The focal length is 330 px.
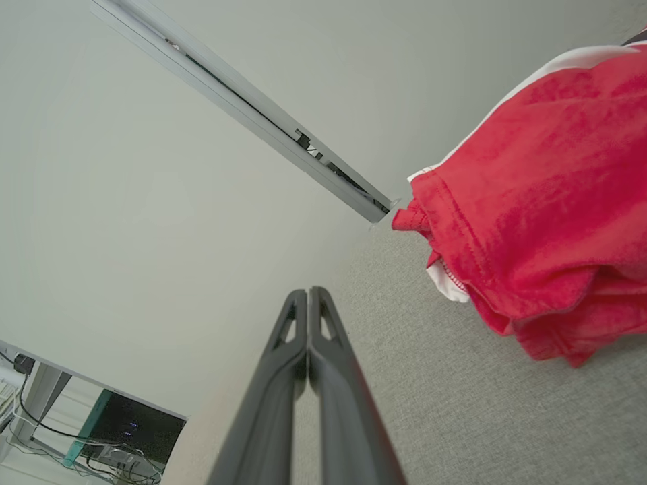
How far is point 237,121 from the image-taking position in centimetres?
67.0

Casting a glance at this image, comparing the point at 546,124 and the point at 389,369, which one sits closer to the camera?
the point at 546,124

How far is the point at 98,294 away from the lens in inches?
33.70

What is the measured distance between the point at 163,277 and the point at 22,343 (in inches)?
22.16

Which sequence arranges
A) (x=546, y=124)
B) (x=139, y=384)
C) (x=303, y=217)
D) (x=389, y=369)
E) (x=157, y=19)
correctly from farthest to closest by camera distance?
1. (x=139, y=384)
2. (x=303, y=217)
3. (x=157, y=19)
4. (x=389, y=369)
5. (x=546, y=124)

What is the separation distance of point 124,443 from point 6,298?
100.8cm

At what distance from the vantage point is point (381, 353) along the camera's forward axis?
0.28m

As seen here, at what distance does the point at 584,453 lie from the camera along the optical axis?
0.14 metres

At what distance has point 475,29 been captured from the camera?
604 millimetres

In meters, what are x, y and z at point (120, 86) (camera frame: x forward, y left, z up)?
(0.632, 0.388, 0.299)

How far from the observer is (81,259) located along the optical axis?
80.4 cm

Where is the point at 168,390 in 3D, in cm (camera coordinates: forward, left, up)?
(104.6, 51.9, -49.3)

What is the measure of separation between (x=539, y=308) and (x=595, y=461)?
76 mm

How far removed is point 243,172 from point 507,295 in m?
0.64

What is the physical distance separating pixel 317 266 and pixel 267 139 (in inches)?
12.50

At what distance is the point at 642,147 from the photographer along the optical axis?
0.512 feet

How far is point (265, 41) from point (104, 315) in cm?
81.4

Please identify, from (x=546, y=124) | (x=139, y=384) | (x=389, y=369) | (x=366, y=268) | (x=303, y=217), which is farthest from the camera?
(x=139, y=384)

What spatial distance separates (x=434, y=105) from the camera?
66.4cm

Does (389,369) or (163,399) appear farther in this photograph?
(163,399)

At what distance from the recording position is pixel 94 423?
1.42m

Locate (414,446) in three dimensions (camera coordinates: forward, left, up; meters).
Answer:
(0.208, -0.059, -0.132)

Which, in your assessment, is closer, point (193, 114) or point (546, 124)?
point (546, 124)
